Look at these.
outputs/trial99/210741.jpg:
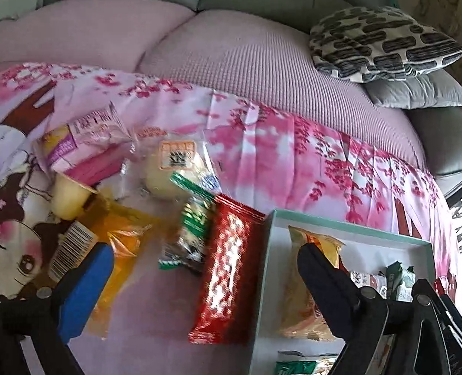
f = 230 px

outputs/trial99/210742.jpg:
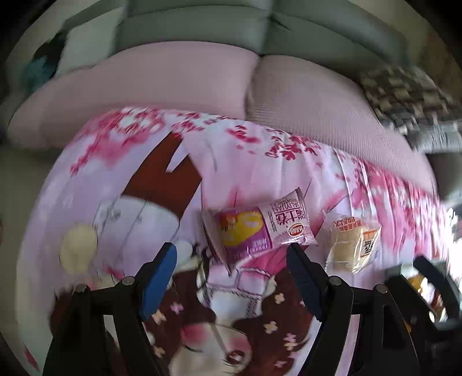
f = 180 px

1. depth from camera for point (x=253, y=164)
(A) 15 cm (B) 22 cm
B
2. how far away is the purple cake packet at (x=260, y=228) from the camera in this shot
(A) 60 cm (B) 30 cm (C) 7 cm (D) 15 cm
D
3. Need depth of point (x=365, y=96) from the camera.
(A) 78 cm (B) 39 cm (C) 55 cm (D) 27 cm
B
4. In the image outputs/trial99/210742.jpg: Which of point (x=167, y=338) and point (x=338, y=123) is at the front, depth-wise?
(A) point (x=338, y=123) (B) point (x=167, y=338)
B
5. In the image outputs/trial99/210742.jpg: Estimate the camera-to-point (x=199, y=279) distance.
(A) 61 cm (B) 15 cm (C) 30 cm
B
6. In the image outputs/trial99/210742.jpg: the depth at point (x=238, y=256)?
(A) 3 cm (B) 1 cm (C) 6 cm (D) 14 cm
D
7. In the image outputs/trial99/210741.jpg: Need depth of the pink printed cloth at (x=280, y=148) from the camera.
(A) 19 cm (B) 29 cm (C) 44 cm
B
